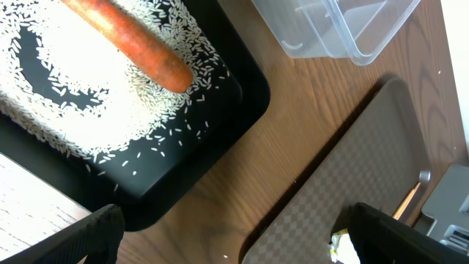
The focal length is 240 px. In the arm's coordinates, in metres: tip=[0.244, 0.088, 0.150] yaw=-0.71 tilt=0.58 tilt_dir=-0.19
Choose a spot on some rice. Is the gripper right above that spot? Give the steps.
Rice: pixel (86, 123)
Where the gripper would land: (154, 140)
Error right in the picture ≈ -0.055 m
Error up in the picture ≈ 0.020 m
Picture right, in the arm's axes = (cos(yaw), sin(yaw)) = (cos(-0.71), sin(-0.71)) = (0.758, -0.652)
Picture up, in the arm's axes = (-sin(yaw), cos(yaw)) = (0.652, 0.758)
Move = error right * picture right + error up * picture up = -0.055 * (0.758, -0.652) + 0.020 * (0.652, 0.758) = (-0.029, 0.051) m
New position = tip + move = (0.244, 0.088) + (-0.029, 0.051) = (0.215, 0.139) m
Distance to move = sqrt((-0.029)^2 + 0.051^2) = 0.059 m
Lined up (within 0.02 m)? 0.059 >= 0.02, so no
